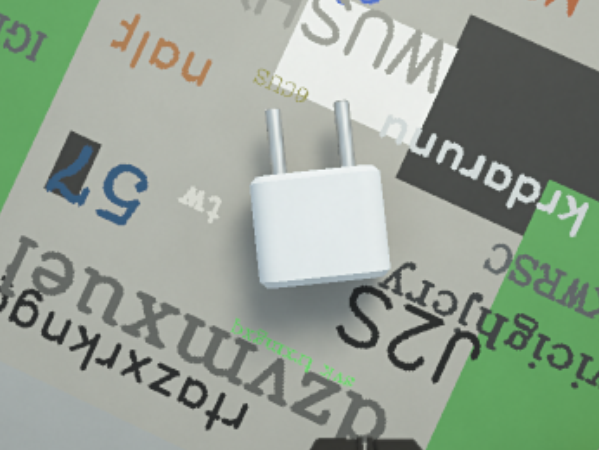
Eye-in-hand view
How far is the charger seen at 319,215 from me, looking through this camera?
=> 18.8 cm
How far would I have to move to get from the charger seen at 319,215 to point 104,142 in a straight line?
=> 6.9 cm
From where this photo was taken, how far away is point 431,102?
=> 20.7 cm
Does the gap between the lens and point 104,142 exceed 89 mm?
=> yes
